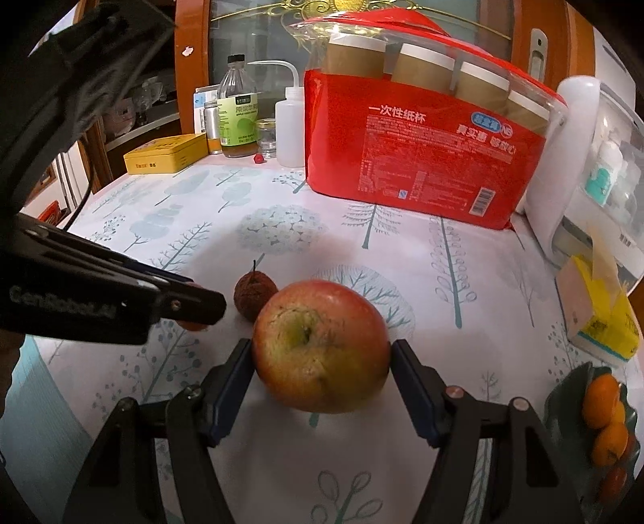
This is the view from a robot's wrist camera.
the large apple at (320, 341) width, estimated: 6 cm
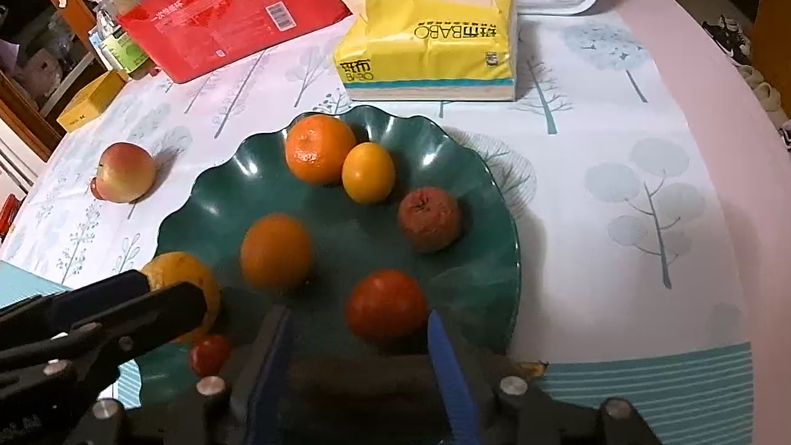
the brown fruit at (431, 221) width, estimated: 3 cm
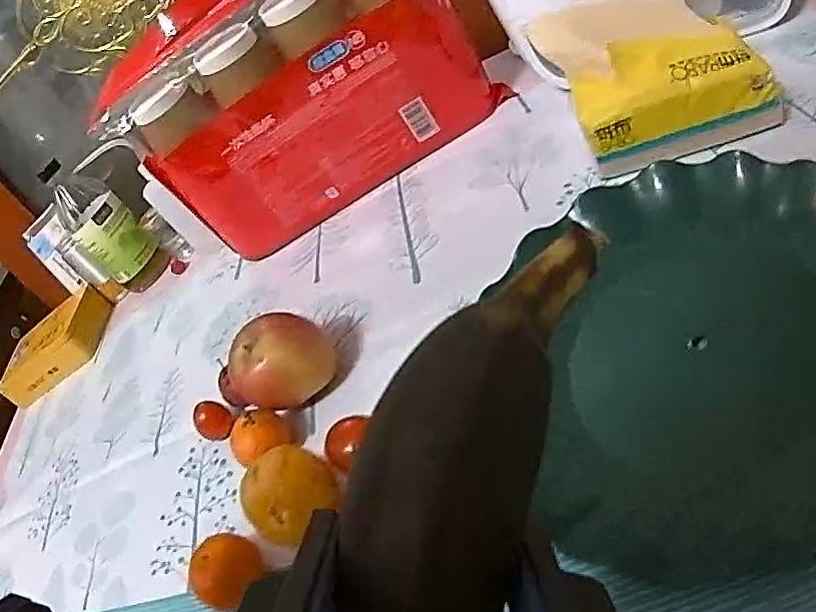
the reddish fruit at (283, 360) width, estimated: 7 cm
